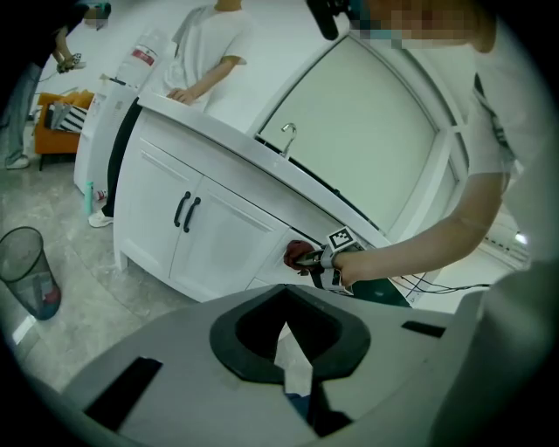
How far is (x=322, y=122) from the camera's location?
0.834 m

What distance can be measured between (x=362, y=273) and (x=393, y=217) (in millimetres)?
1308

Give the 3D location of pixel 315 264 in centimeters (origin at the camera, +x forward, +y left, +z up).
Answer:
(35.4, -9.6, -11.9)

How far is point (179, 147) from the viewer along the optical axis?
287 millimetres

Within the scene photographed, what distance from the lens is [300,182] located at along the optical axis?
0.316 meters

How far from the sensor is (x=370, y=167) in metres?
0.956

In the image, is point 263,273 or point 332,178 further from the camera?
point 332,178

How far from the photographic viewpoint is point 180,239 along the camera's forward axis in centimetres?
37.5

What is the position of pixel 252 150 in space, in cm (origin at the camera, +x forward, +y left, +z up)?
(28.3, 6.6, 16.9)

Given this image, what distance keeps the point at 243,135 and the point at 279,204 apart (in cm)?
19.9

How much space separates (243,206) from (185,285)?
16.33 inches

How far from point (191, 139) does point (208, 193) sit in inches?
6.30

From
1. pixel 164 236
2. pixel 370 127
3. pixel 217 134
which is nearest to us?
pixel 217 134

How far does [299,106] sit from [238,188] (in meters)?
0.923

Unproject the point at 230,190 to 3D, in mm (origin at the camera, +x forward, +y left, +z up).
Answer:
(343, 140, 88)

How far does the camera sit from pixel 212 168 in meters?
0.318

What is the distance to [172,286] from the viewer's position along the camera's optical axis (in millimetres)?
437

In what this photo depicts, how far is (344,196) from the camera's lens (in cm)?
101.4

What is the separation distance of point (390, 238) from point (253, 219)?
141.7cm

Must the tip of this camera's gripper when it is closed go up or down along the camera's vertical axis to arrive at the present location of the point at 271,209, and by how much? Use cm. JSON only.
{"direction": "up", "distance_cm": 8.9}

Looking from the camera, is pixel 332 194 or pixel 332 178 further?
pixel 332 178

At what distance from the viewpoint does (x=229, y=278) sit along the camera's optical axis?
1.433 ft

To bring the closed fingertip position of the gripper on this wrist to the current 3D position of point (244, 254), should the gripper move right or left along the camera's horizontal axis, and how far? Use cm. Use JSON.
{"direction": "left", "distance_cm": 12.7}

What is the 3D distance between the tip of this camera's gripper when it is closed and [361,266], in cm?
23.3

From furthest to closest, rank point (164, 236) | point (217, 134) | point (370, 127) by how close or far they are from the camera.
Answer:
point (370, 127), point (164, 236), point (217, 134)

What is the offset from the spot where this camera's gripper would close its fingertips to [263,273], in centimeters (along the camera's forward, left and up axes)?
(33.0, 7.0, -12.5)
